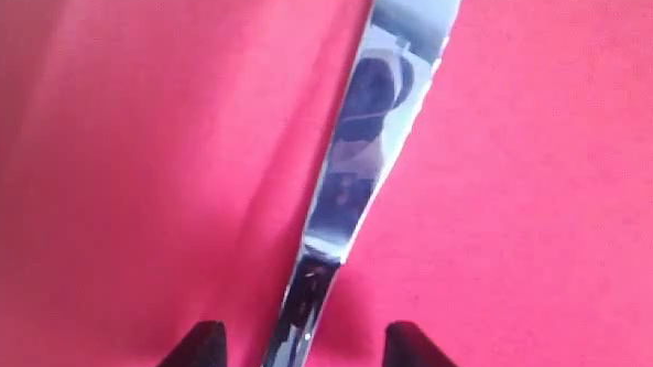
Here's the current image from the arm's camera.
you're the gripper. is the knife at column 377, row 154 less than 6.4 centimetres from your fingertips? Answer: yes
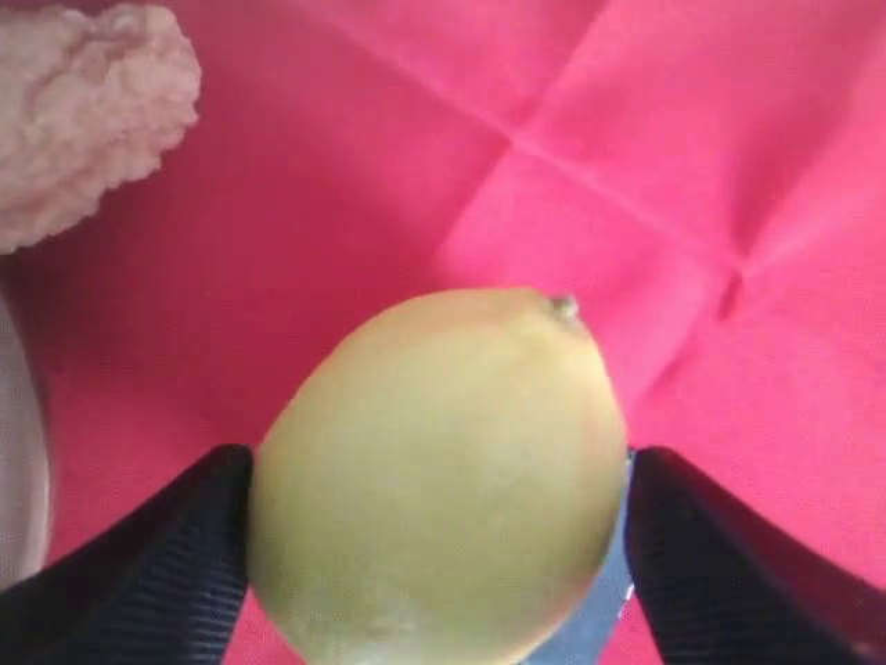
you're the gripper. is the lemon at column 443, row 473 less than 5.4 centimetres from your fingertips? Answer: yes
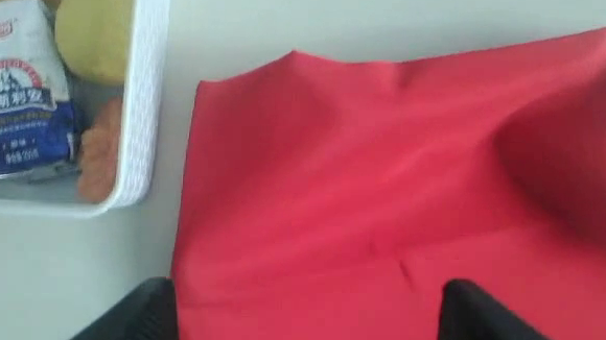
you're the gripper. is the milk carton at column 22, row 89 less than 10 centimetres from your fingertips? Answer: no
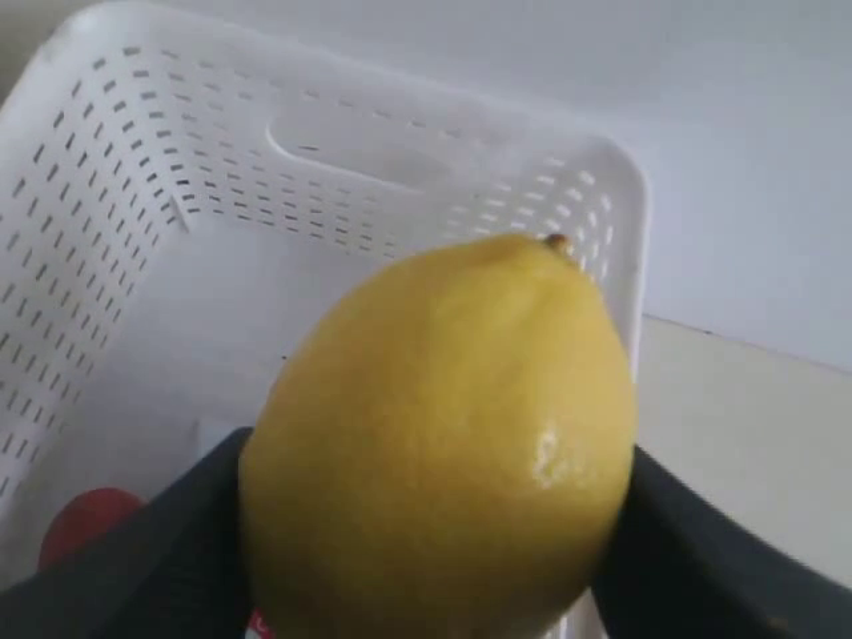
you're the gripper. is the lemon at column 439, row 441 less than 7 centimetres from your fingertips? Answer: yes
